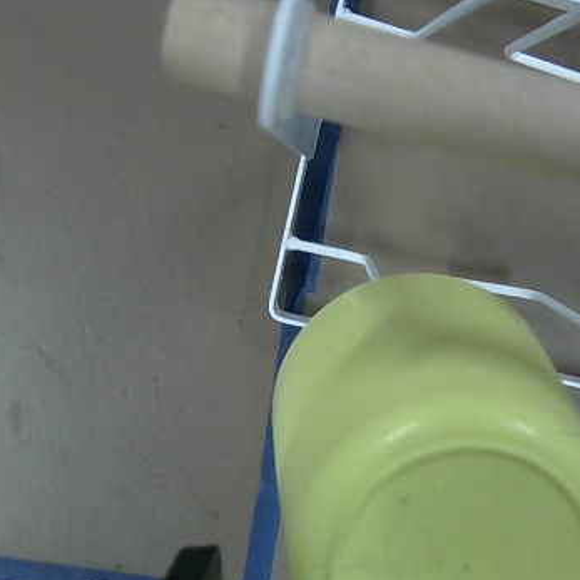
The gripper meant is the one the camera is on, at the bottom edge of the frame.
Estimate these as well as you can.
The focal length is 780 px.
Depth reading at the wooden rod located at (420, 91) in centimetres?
Around 10.0 centimetres.

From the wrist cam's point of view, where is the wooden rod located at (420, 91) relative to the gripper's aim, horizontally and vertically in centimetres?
Left: 0.8 centimetres; up: 8.8 centimetres.

